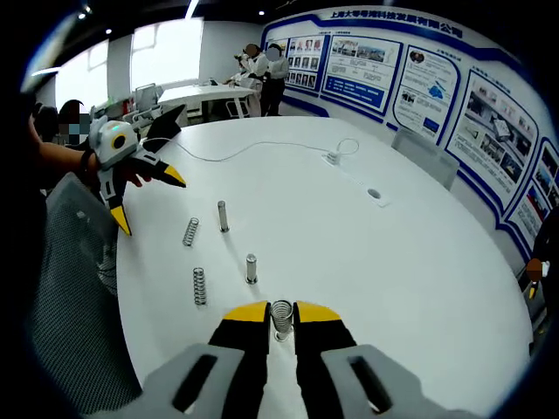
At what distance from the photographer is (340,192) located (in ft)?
1.41

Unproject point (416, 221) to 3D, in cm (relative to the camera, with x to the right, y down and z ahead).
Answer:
(35.8, 1.5, 40.1)

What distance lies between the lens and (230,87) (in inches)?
81.79

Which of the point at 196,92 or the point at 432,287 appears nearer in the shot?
the point at 432,287

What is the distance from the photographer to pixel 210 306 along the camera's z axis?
0.20 m

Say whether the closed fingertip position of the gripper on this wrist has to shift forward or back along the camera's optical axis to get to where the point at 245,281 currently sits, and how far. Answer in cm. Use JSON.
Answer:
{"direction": "forward", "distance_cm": 11.5}

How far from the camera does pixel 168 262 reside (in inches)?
9.33

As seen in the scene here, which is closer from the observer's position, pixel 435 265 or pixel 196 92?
pixel 435 265

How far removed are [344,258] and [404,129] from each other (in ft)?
3.13

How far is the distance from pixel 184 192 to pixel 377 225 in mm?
425

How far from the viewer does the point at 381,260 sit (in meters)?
0.29

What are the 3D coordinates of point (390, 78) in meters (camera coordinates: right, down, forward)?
(1.274, -1.618, 1.437)

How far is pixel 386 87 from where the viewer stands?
1.55 m

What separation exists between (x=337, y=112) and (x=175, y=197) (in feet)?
8.99

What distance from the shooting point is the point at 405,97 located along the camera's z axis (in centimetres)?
141.1

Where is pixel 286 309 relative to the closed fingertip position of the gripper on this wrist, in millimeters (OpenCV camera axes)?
(-2, 2, -12)

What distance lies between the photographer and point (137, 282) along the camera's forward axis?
0.20m

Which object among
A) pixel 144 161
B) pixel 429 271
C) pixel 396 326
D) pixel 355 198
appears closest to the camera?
pixel 396 326

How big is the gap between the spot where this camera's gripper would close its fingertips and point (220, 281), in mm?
144

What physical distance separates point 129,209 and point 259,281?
320 mm

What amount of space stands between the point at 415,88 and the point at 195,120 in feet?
12.38

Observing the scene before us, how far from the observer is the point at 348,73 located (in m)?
1.87

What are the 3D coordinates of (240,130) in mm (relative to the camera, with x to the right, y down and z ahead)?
(-167, -337, 659)

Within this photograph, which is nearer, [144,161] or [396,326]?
[396,326]

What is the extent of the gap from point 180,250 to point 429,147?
1153 millimetres

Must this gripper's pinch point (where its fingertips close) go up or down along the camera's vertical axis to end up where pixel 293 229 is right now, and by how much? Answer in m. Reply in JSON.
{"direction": "up", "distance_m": 0.038}

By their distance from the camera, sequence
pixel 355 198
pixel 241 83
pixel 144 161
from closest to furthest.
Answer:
pixel 144 161 < pixel 355 198 < pixel 241 83
